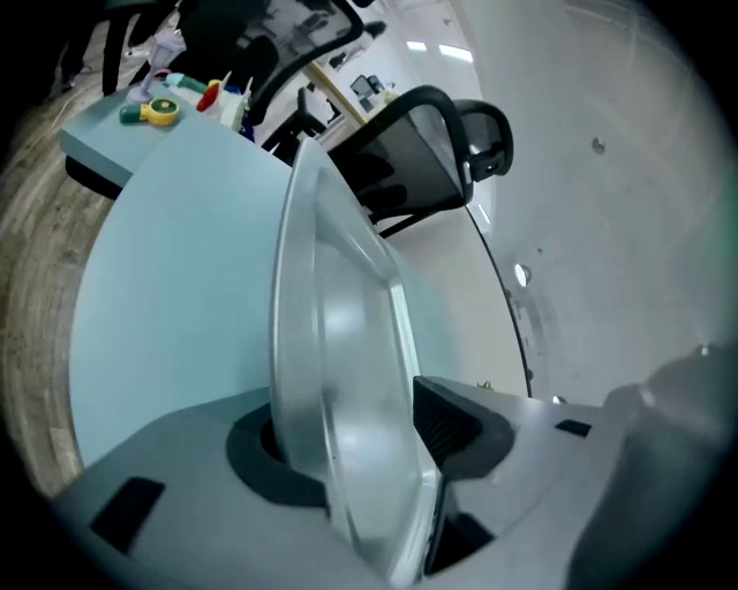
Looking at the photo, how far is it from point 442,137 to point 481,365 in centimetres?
77.3

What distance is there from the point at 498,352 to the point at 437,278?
0.39 m

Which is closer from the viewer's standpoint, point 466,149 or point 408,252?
point 466,149

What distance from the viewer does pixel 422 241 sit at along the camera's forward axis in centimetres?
80.3

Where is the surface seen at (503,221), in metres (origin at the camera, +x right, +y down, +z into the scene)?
(3.013, -1.644, 3.257)

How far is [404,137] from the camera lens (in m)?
0.37

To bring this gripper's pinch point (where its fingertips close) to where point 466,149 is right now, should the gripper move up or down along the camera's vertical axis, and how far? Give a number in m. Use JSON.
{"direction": "up", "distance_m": 0.450}

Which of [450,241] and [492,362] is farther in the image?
[450,241]

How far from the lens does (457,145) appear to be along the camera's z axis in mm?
356

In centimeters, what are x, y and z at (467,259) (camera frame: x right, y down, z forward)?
(40.8, -14.3, 67.7)

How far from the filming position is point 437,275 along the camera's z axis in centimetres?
74.1

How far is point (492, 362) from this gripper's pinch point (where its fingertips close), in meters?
0.68

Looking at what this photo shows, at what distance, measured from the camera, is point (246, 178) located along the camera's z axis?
0.10 m

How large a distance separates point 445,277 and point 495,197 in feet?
10.91

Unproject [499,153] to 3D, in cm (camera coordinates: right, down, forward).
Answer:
(37.4, -40.8, 35.4)

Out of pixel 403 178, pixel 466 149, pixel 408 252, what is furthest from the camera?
pixel 408 252

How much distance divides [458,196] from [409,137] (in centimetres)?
32.6

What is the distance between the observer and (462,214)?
0.71 metres

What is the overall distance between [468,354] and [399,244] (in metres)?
0.60

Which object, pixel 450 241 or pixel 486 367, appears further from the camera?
pixel 450 241

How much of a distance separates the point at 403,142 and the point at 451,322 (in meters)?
0.66

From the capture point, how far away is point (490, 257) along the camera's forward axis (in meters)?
0.63

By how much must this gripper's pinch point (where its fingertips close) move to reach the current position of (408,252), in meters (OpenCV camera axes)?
(0.177, -0.255, 0.728)

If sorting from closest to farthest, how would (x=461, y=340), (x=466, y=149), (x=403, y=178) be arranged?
(x=466, y=149), (x=403, y=178), (x=461, y=340)

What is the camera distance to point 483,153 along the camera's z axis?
1.243 feet

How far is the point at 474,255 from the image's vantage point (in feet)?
2.18
